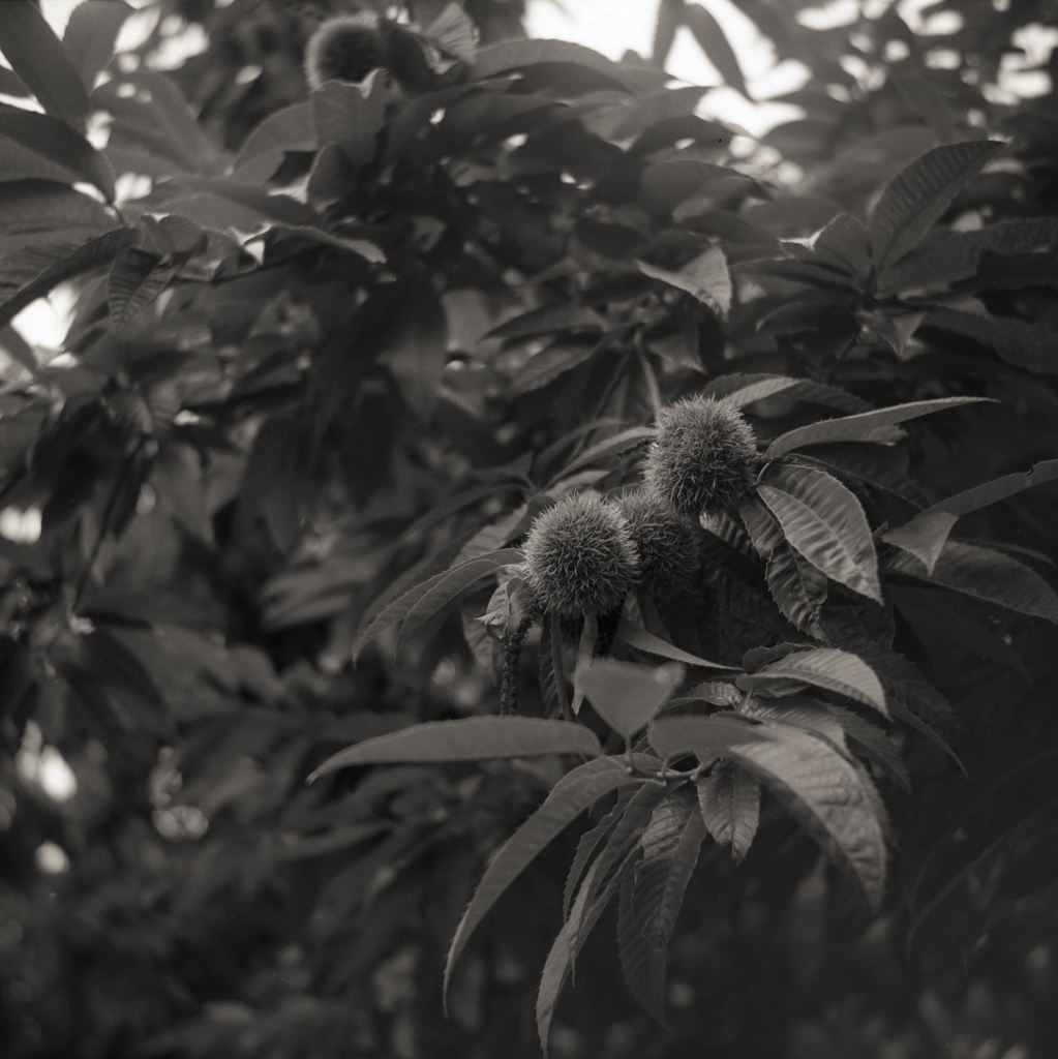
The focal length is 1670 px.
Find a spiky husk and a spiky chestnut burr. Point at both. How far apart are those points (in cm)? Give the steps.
Spiky husk: at (580, 557), depth ≈ 88.5 cm
Spiky chestnut burr: at (701, 456), depth ≈ 90.8 cm
Offset across the image ≈ 8.6 cm
Depth offset = 90.8 - 88.5 = 2.3 cm
Distance = √(offset across the image² + depth offset²) = √(8.6² + 2.3²) = 8.9 cm
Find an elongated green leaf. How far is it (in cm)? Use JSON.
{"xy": [470, 743], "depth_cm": 73.8}
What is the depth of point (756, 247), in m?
1.14
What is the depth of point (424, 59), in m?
1.20
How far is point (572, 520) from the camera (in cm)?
90.7
